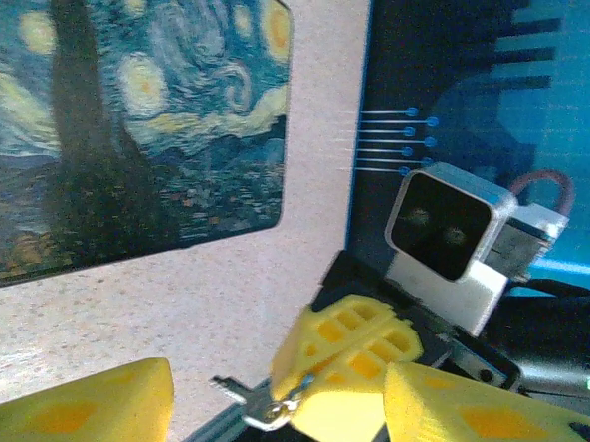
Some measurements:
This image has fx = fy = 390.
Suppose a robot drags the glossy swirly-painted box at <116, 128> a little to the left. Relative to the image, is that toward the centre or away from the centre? Away from the centre
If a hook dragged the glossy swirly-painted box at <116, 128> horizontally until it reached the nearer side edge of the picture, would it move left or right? Left
